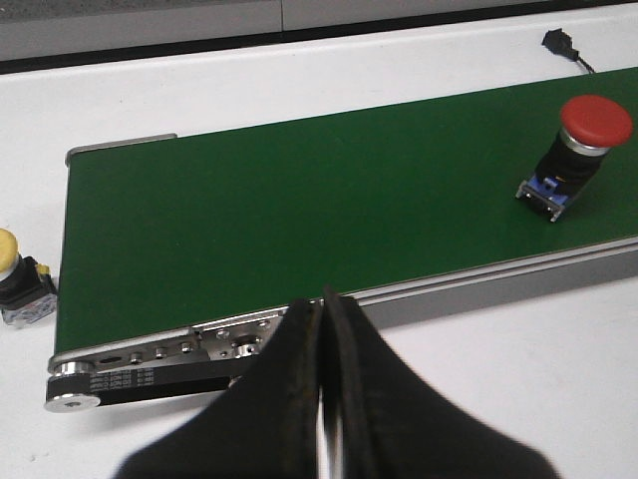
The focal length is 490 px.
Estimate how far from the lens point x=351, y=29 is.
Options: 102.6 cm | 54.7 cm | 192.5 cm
54.7 cm
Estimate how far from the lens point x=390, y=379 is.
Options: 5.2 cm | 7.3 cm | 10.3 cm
7.3 cm
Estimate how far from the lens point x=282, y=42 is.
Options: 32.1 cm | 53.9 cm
53.9 cm
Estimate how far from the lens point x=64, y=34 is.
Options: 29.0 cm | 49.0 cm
49.0 cm
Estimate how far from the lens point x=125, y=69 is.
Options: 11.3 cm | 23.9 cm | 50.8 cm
50.8 cm
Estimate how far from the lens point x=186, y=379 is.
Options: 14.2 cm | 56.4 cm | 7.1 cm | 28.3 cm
28.3 cm
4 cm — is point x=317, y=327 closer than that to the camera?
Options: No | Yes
No
